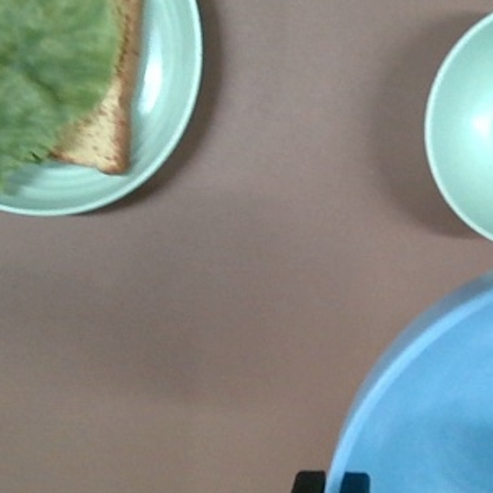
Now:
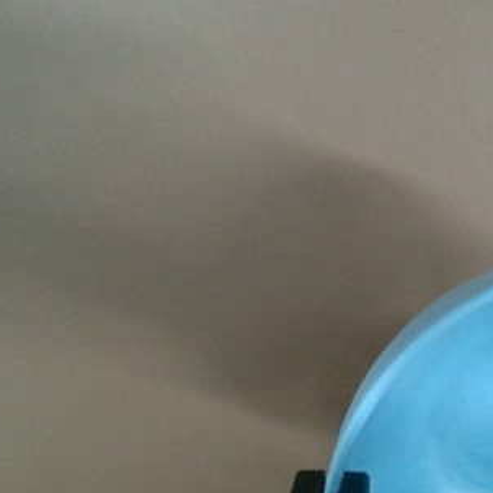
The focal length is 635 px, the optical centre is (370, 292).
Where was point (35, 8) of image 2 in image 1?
hidden
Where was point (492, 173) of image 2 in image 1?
out of view
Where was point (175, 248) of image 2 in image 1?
out of view
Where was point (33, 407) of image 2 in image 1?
out of view
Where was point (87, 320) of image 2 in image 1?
out of view
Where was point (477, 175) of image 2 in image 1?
out of view
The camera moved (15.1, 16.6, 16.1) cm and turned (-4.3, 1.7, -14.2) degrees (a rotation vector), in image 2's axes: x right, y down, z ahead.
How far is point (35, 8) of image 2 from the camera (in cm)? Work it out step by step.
Match in image 1: hidden, so can't triangulate
Depth ≈ 27.6 cm
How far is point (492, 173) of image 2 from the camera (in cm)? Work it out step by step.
Match in image 1: out of view, so can't triangulate
Depth ≈ 29.1 cm
